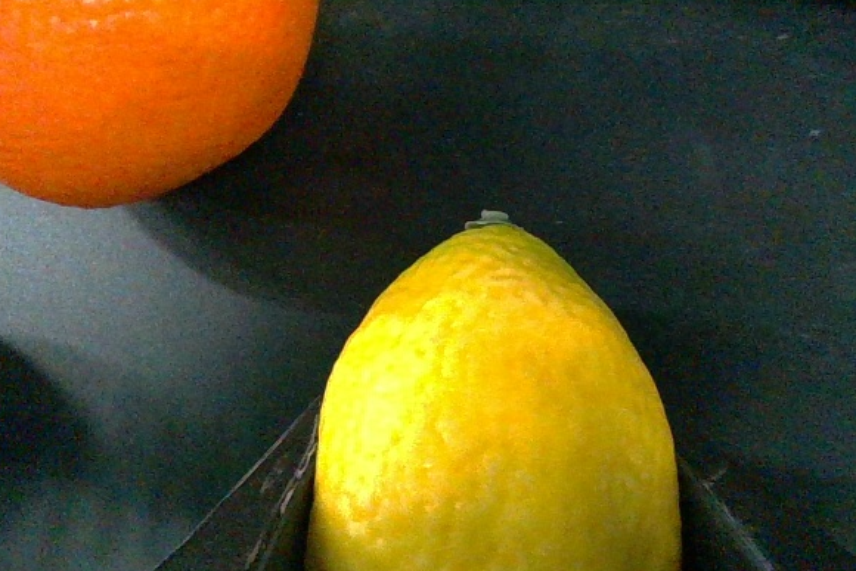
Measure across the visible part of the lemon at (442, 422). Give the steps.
Real size ≈ 4.6 cm
Edges: (321, 422), (667, 422)
Size in the image = 667 - 321 = 346 px
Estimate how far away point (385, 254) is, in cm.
13.1
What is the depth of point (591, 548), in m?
0.064
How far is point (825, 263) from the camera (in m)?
0.122
